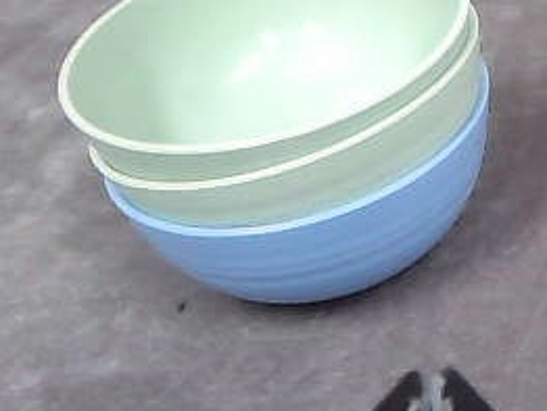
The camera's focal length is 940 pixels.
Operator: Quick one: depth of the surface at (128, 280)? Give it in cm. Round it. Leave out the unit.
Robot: 38
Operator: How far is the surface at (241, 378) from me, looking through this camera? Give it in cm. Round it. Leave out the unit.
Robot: 31
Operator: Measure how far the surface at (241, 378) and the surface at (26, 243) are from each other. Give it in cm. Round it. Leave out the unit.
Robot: 15
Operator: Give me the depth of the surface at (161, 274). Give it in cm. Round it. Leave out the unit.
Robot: 37
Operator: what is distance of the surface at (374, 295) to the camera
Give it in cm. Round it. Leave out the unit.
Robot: 33
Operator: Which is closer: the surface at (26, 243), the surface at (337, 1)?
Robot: surface at (337, 1)
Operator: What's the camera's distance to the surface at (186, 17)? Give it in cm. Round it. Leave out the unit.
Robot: 37
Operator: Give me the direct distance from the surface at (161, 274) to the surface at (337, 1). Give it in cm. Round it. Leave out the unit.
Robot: 12
